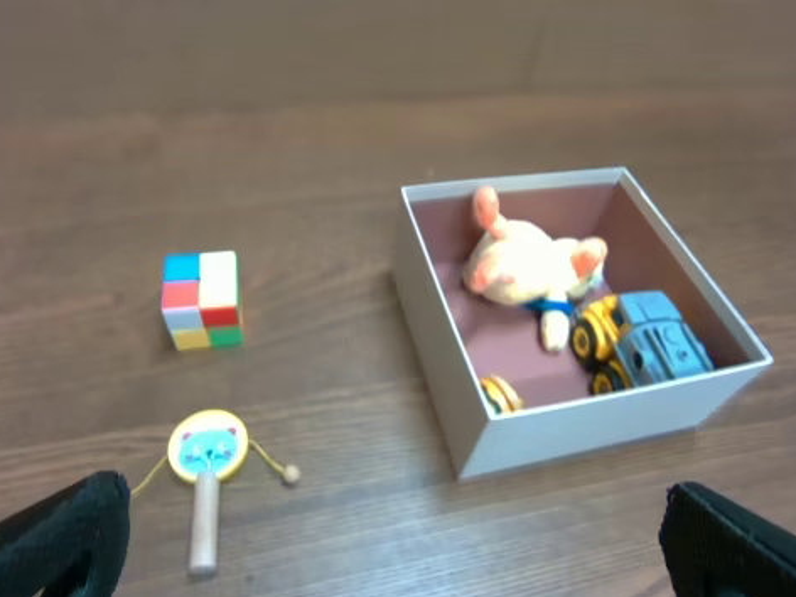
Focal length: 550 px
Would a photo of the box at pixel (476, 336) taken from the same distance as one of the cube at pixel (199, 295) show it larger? yes
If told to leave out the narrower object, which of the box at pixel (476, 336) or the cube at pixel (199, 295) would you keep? the box
